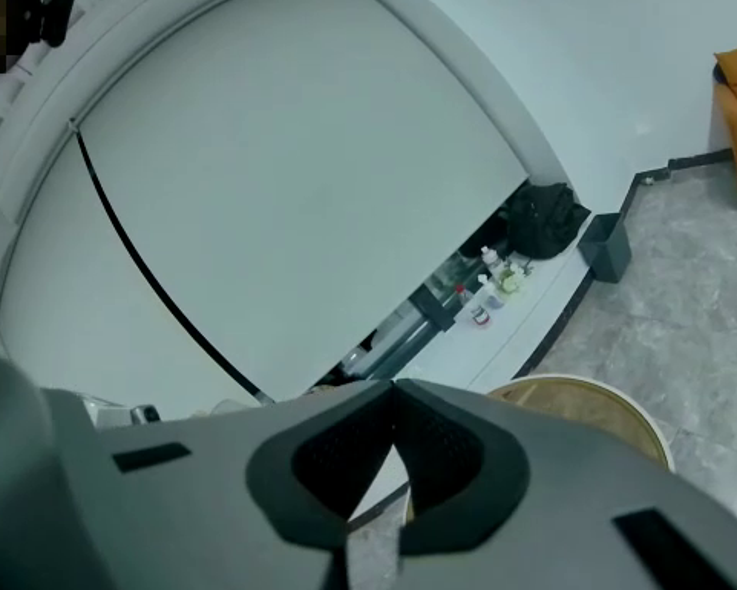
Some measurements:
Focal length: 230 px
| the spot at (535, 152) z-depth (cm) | 87.2 |
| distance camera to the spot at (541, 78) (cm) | 70.1 |
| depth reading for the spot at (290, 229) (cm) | 88.4 |
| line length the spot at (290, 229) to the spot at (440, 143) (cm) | 78.4 |
